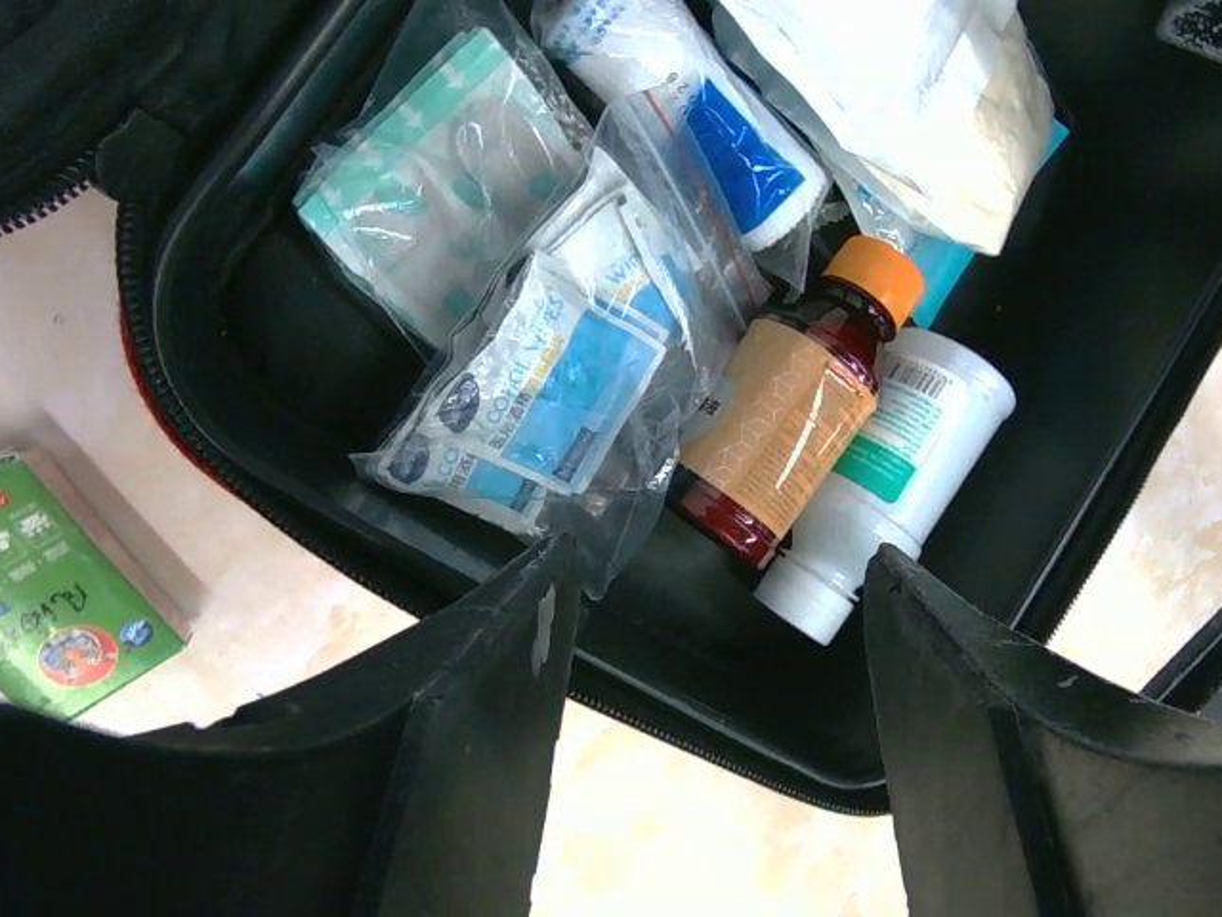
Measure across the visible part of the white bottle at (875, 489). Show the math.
Actual size ≈ 9.8 cm
Edges: (790, 622), (967, 349)
Size in pixels = sqrt((967 - 790)^2 + (622 - 349)^2) = 325 px
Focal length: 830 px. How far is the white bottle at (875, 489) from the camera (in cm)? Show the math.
Distance from the camera = focal length * actual size / size in pixels = 830 * 9.8 / 325 = 25.0 cm
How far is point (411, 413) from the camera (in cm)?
20.0
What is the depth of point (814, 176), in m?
0.223
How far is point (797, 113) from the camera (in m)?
0.218
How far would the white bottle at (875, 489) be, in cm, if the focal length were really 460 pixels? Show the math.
Distance from the camera = focal length * actual size / size in pixels = 460 * 9.8 / 325 = 13.9 cm
